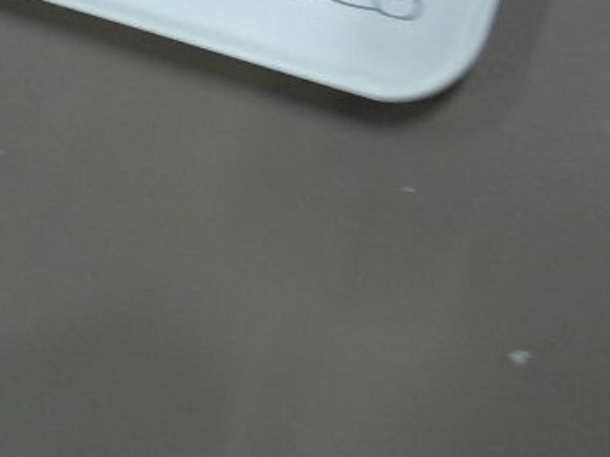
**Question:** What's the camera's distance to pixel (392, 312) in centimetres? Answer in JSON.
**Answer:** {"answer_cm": 29.1}

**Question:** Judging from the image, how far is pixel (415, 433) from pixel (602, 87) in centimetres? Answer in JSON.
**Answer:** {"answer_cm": 13.9}

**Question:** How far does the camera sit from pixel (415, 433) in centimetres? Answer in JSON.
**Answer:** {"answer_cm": 28.3}

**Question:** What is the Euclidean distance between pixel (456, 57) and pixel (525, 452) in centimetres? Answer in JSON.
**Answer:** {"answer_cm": 14.0}

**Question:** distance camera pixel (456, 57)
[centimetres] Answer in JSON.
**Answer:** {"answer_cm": 29.2}

